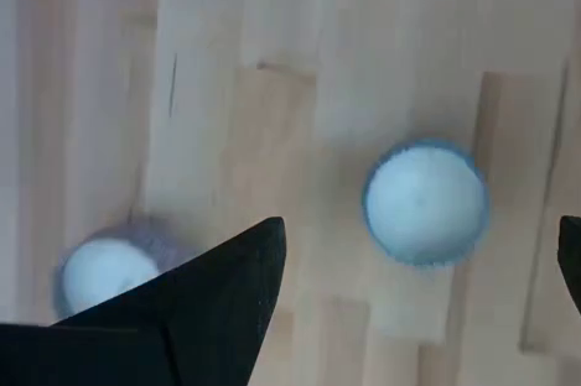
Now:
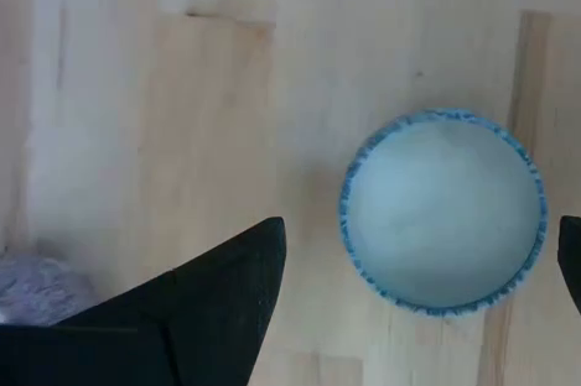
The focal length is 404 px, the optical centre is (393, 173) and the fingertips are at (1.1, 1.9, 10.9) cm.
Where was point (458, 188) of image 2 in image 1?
[437, 187]
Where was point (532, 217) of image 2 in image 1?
[480, 202]
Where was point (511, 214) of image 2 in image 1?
[467, 202]
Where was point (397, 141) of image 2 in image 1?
[400, 160]
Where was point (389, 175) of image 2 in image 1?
[394, 179]
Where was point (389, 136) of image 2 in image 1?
[395, 157]
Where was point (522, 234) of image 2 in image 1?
[474, 214]
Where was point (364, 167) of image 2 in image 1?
[378, 175]
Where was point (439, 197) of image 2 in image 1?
[425, 191]
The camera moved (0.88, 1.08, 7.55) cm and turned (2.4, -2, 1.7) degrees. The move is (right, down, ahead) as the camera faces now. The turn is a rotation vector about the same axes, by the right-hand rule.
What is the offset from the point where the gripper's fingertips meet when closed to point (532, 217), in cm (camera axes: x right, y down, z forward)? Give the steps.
Match in image 1: (480, 202)
Lens distortion: small
With the camera's turn undone = (480, 202) rotated by (-2.4, 2, -1.7) degrees = (496, 217)
Shift in x = 496 - 532 = -36 px
Pixels from centre = 496 - 393 = 103 px
Depth = (focal length × move right - pixels from centre × move ahead) / shift = (404 × 0.88 - 103 × 7.55) / (-36) = (355.52 - 777.65) / (-36) = -422.13 / (-36) = 11.7 cm
Right of the camera = (x - centre x) × depth / focal length = (532 - 393) × 11.7 / 404 = 4.0 cm
Down from the camera = (y - centre y) × depth / focal length = (217 - 173) × 11.7 / 404 = 1.3 cm
From the fingertips = (right, down, depth) - fingertips = (4.0, 1.3, 11.7) - (1.1, 1.9, 10.9) = (2.9, -0.6, 0.8) cm
Between the fingers? maybe
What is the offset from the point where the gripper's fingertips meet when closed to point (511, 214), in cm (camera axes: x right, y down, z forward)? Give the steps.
Match in image 1: (467, 202)
Lens distortion: small
With the camera's turn undone = (467, 202) rotated by (-2.4, 2, -1.7) degrees = (483, 217)
Shift in x = 483 - 511 = -28 px
Pixels from centre = 483 - 393 = 90 px
Depth = (focal length × move right - pixels from centre × move ahead) / shift = (404 × 0.88 - 90 × 7.55) / (-28) = (355.52 - 679.5) / (-28) = -323.98 / (-28) = 11.6 cm
Right of the camera = (x - centre x) × depth / focal length = (511 - 393) × 11.6 / 404 = 3.4 cm
Down from the camera = (y - centre y) × depth / focal length = (214 - 173) × 11.6 / 404 = 1.2 cm
From the fingertips = (right, down, depth) - fingertips = (3.4, 1.2, 11.6) - (1.1, 1.9, 10.9) = (2.3, -0.7, 0.7) cm
Between the fingers? maybe
